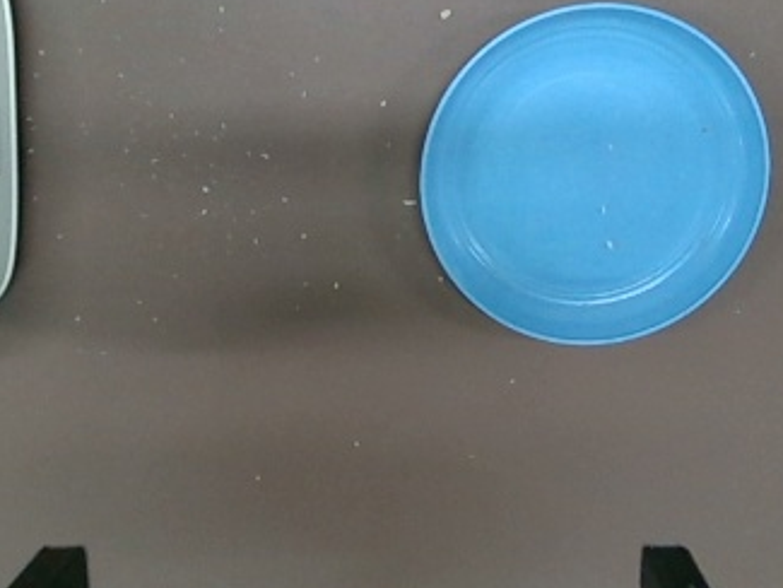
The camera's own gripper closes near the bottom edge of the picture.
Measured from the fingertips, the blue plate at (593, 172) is 40.8 centimetres away.
